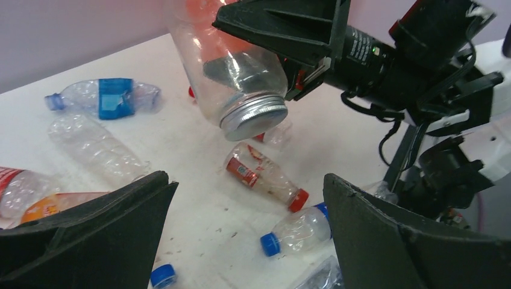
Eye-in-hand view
How far do the arm's fingertips sit from the cap at <270, 244>?

Close to 0.251 meters.

gripper pushed 0.4 meters where it points... still short of the bottle at <250, 167>? (yes/no)

No

